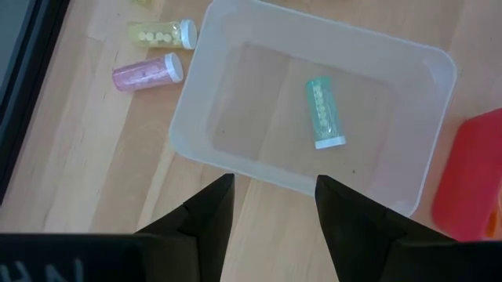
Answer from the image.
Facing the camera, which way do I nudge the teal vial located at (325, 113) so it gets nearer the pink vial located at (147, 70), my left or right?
right

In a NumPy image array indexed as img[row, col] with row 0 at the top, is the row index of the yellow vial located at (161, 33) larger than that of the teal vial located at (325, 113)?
no

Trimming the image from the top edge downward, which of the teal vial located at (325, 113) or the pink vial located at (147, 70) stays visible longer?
the teal vial

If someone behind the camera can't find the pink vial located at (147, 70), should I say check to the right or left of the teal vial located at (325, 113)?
left

